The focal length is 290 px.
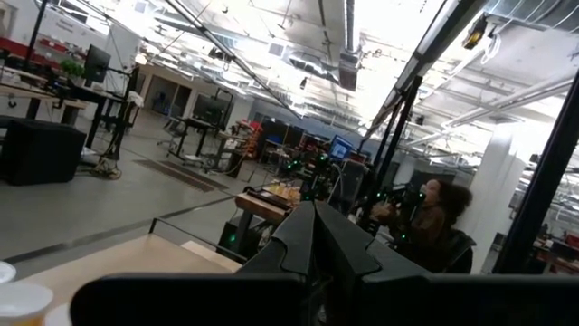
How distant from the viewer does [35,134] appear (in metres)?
2.533

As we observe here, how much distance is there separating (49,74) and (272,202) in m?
2.976

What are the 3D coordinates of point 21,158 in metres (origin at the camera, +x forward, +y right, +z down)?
(2.508, -2.338, -0.056)

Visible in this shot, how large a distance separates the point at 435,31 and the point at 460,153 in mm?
3631

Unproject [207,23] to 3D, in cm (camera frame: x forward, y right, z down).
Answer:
(513.5, -147.5, -249.2)

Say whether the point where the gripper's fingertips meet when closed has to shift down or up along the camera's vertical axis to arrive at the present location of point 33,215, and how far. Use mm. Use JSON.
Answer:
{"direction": "down", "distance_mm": 365}

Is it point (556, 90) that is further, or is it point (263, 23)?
point (263, 23)

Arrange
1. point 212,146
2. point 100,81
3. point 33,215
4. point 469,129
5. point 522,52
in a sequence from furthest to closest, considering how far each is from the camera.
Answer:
point 212,146, point 469,129, point 100,81, point 522,52, point 33,215

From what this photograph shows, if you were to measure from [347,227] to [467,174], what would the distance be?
228.10 inches

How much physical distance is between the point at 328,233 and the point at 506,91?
4.905 metres

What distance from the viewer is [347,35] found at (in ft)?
11.822

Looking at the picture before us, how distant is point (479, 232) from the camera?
14.375 ft

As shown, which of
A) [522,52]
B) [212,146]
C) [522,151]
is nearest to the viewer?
[522,52]

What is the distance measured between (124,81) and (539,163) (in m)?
4.341

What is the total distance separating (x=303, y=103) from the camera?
18.012 ft

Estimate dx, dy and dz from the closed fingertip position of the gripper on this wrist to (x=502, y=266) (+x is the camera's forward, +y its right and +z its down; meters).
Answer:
(0.468, 0.411, 0.183)

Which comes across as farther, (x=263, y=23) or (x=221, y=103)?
(x=221, y=103)

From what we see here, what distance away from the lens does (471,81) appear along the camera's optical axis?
392.8 centimetres

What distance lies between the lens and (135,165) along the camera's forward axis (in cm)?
441.6

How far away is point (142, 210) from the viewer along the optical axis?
2998 mm

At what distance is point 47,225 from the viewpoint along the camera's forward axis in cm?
217.3

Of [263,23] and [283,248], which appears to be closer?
[283,248]

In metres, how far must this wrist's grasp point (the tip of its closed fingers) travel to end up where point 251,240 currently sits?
2.093

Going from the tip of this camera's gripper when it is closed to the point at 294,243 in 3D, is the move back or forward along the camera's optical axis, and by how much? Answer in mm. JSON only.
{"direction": "back", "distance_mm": 38}

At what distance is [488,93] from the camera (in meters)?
4.102

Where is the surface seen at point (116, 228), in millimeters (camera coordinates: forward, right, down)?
(2485, -1497, 540)

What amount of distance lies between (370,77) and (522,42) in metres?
2.255
